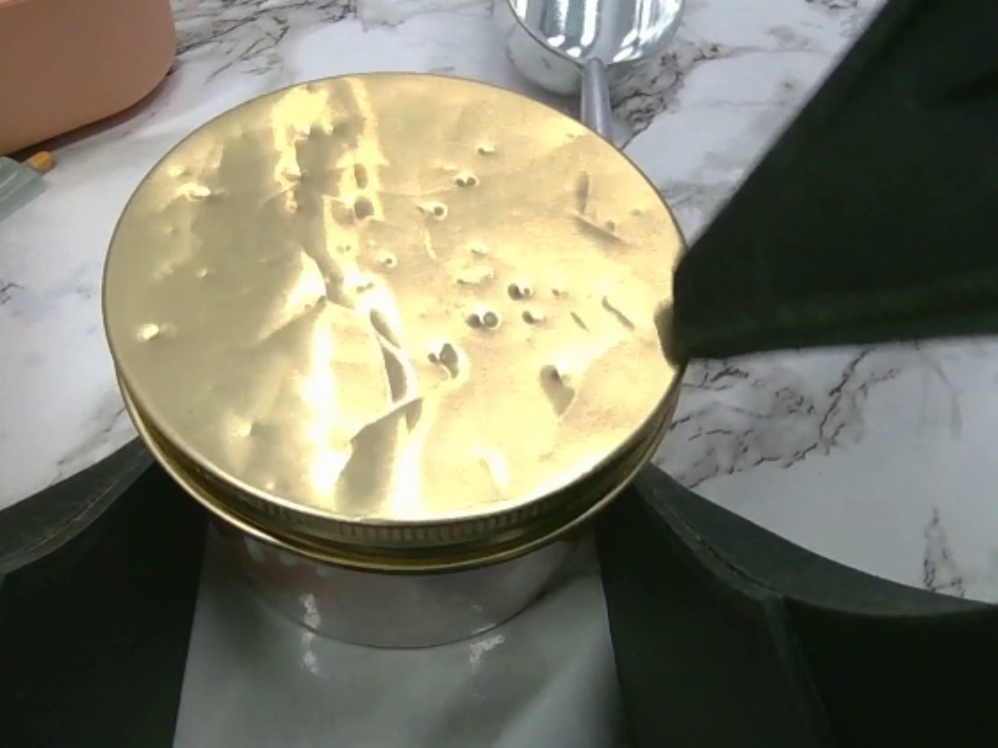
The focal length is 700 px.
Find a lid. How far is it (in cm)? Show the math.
Location: (392, 287)
Endpoints: (107, 278), (653, 315)
Apparent size = sqrt((653 - 107)^2 + (315 - 278)^2) = 547 px
True size: about 7.2 cm
Distance from the camera = focal length * true size / apparent size = 700 * 7.2 / 547 = 9.2 cm
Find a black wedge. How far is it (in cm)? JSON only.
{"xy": [836, 198], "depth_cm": 7.6}
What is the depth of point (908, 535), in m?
0.150
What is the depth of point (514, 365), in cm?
8.6
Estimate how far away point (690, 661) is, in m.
0.084
